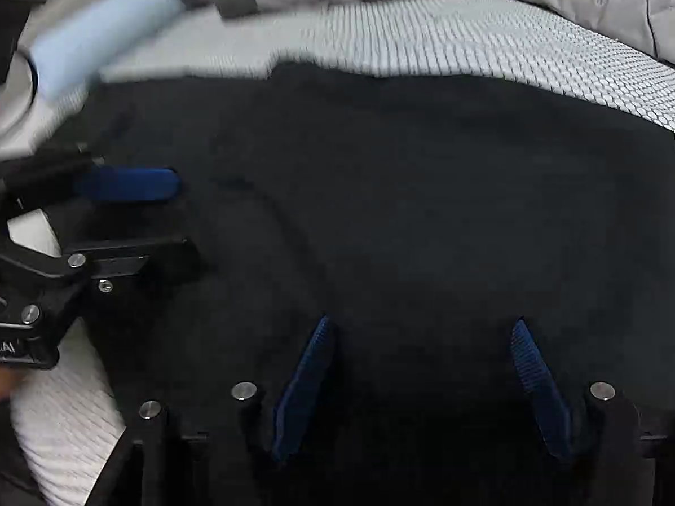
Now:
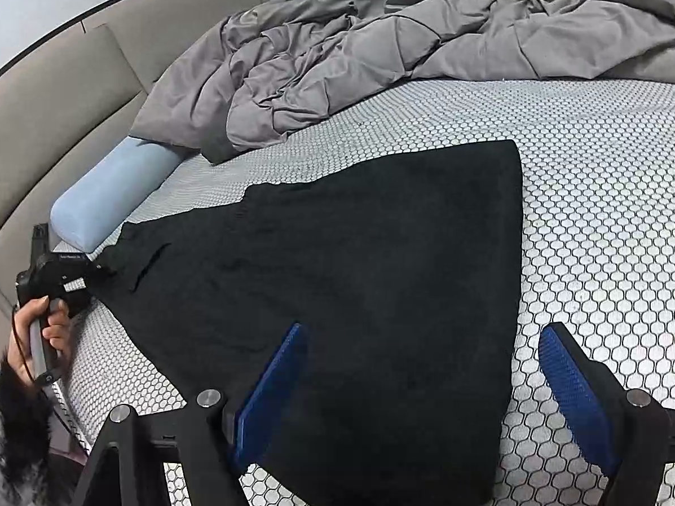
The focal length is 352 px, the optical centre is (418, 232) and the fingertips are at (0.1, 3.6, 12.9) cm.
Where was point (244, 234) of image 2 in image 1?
[256, 136]
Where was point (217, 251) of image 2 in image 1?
[216, 151]
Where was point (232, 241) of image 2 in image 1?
[238, 141]
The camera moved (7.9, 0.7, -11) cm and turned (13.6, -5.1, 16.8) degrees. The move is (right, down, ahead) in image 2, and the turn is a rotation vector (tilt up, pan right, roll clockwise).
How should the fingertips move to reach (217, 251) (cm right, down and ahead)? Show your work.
Same point in image 1: (216, 151)
Lens distortion: too large to triangulate
Estimated depth ≈ 29.7 cm
Right of the camera ≈ -19.2 cm
Down from the camera ≈ 1.8 cm
From the fingertips = (right, down, depth) - fingertips = (-19.2, 1.8, 29.7) - (0.1, 3.6, 12.9) = (-19.3, -1.8, 16.8) cm
Between the fingers? no
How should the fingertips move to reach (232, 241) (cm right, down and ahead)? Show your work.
Same point in image 1: (238, 141)
Lens distortion: too large to triangulate
Estimated depth ≈ 29.7 cm
Right of the camera ≈ -17.4 cm
Down from the camera ≈ 0.8 cm
From the fingertips = (right, down, depth) - fingertips = (-17.4, 0.8, 29.7) - (0.1, 3.6, 12.9) = (-17.5, -2.8, 16.8) cm
Between the fingers? no
